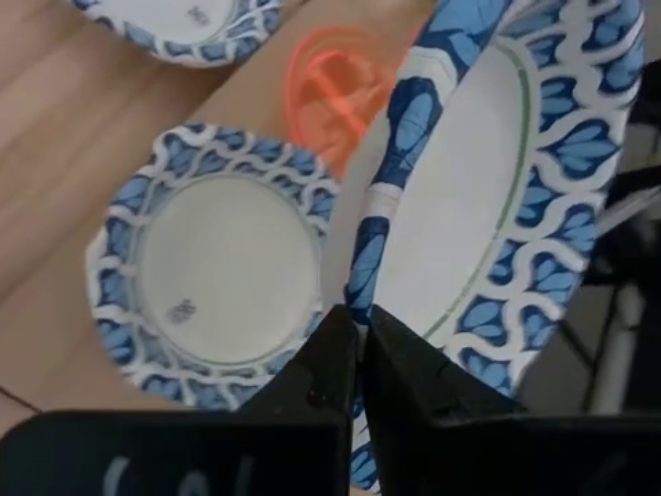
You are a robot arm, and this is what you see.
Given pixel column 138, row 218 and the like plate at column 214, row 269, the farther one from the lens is the like plate at column 214, row 269.
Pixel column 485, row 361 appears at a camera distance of 21 cm.
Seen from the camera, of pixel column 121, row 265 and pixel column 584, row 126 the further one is pixel column 121, row 265.
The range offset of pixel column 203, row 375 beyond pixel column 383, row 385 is 19 cm.
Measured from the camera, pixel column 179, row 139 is 25 cm away.
